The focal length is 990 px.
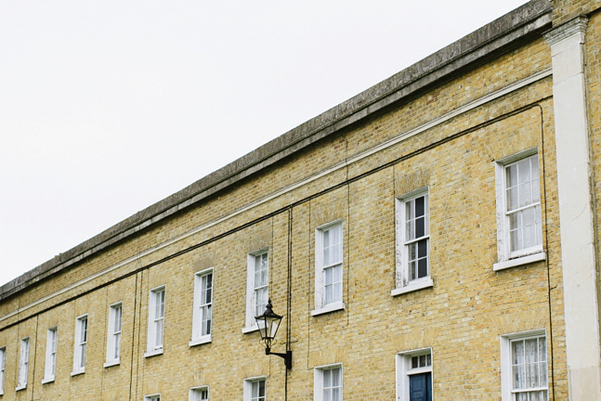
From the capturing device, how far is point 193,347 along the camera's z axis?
2440 cm

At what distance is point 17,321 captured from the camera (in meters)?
36.3

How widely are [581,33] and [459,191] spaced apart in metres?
3.53

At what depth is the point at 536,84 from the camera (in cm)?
1523

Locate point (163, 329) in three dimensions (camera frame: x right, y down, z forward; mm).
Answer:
(-3566, 3367, 26184)

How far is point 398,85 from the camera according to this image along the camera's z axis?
18279mm

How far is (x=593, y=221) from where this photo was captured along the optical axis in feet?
44.5

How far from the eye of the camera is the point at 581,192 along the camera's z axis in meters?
13.8

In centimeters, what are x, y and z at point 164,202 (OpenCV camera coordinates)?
(-365, 6, 2700)

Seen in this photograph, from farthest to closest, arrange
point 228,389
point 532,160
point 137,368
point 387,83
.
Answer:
point 137,368, point 228,389, point 387,83, point 532,160

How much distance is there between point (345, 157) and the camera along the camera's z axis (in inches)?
780

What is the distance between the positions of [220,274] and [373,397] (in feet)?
23.3

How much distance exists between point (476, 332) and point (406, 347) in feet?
5.93

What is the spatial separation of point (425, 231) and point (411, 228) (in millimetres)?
423

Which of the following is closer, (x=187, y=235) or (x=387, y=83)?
(x=387, y=83)

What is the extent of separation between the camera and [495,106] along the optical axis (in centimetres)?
1603

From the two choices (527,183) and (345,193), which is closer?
(527,183)

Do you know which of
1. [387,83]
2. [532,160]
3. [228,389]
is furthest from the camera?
[228,389]

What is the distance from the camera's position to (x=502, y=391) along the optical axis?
15.1 metres

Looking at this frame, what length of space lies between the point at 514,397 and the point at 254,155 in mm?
9863

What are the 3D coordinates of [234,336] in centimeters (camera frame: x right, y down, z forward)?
(-149, 309, 2267)

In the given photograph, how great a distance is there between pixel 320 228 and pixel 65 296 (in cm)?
1489

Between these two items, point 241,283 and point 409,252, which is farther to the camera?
point 241,283
